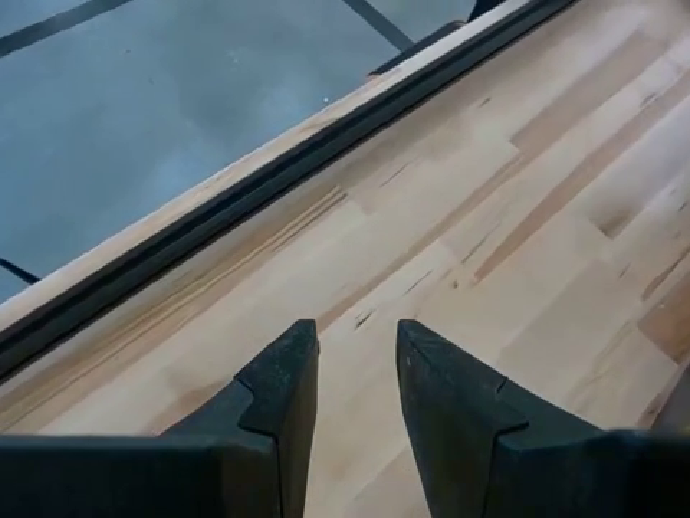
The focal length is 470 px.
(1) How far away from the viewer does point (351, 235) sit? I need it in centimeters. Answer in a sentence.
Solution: Point (351, 235) sits 34.0 centimeters from the camera.
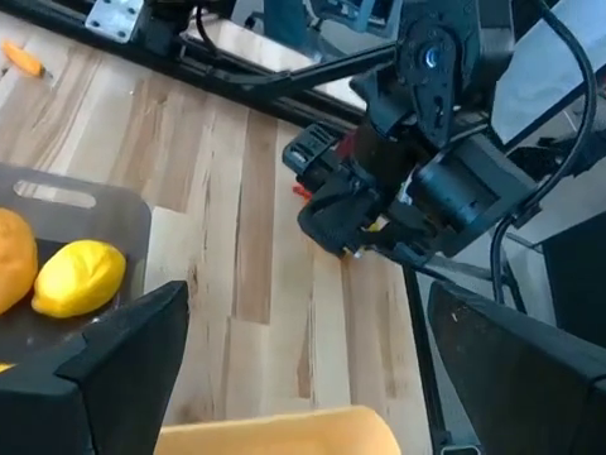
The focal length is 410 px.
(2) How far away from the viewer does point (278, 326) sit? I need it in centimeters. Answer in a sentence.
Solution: Point (278, 326) sits 40.4 centimeters from the camera.
